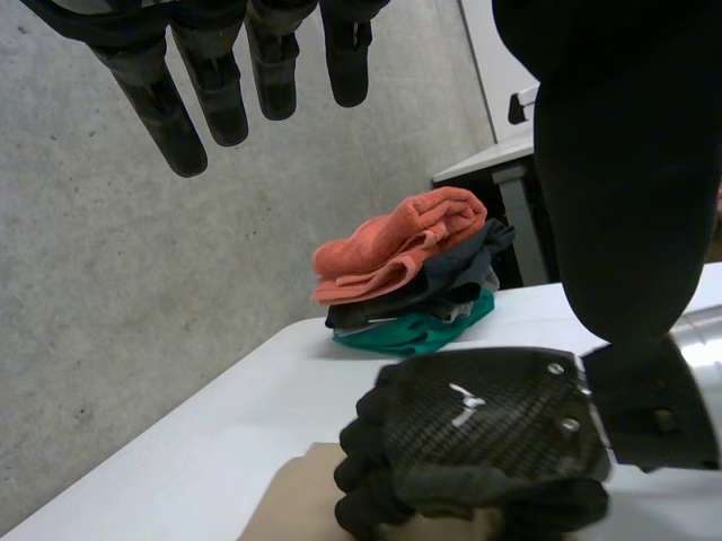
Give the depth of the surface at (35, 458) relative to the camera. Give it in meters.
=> Close to 0.554 meters.
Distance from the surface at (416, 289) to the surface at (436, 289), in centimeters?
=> ~2.3 centimeters
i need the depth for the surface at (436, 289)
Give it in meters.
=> Approximately 0.539 meters.
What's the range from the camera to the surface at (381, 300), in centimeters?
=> Somewhere near 57.7 centimeters.
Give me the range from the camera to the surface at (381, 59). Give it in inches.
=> That's 60.1 inches.
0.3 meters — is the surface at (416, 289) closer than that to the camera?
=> Nope
